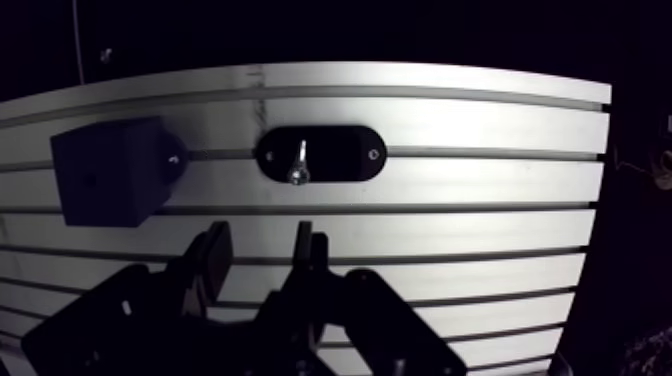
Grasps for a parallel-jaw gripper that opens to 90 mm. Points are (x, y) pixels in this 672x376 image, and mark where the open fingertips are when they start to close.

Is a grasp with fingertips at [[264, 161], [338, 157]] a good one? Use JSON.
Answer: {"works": true}

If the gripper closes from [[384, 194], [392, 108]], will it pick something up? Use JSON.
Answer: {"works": false, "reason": "slips"}

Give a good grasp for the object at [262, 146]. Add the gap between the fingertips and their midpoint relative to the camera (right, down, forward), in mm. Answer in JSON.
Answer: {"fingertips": [[285, 123], [294, 202]], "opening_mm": 62, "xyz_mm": [-32, -26, 291]}

